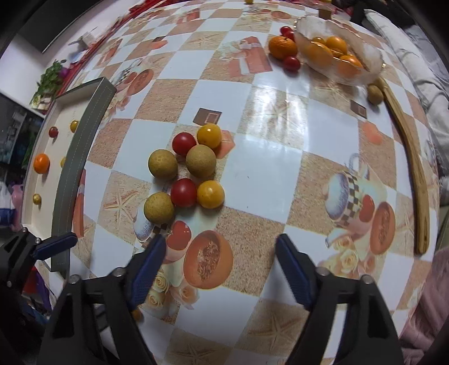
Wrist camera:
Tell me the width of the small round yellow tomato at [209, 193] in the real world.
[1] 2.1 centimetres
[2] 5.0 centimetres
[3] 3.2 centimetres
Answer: 1
